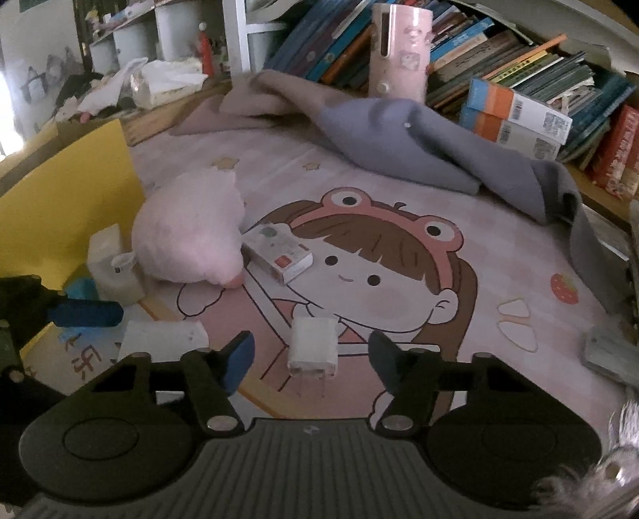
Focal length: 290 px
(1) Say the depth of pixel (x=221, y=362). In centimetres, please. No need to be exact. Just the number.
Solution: 9
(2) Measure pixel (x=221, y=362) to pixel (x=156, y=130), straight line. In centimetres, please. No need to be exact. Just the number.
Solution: 53
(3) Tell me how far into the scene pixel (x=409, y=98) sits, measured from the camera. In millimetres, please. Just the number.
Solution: 342
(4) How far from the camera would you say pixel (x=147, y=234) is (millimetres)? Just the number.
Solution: 171
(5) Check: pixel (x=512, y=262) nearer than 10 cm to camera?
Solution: no
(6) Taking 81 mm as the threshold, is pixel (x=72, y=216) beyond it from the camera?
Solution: yes
